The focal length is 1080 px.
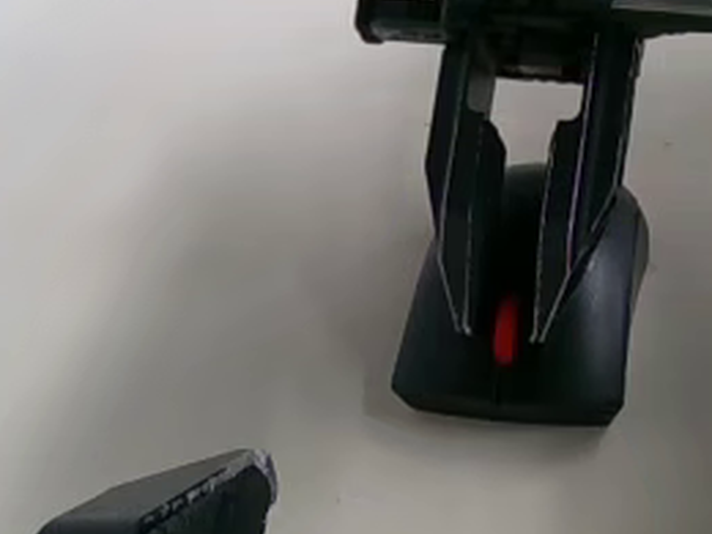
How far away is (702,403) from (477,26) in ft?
0.360

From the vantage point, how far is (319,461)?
0.904 ft

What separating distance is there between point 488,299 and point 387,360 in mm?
37

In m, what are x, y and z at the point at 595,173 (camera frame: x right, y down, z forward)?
(0.057, -0.022, 0.252)

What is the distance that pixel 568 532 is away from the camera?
0.795 ft

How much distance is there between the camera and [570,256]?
10.14 inches

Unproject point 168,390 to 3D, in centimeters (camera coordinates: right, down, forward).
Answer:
(-5.1, 3.4, 30.9)

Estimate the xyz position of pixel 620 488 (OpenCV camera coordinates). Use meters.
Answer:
(0.063, 0.053, 0.249)

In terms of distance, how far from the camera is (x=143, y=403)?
0.306 metres

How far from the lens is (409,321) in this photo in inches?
11.47

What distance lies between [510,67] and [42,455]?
15.9 centimetres

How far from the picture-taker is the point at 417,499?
0.848ft

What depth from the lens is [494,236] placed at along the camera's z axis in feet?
0.944

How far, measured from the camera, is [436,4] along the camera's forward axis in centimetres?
27.9

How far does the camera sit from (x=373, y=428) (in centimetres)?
28.0

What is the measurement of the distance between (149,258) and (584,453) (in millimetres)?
166
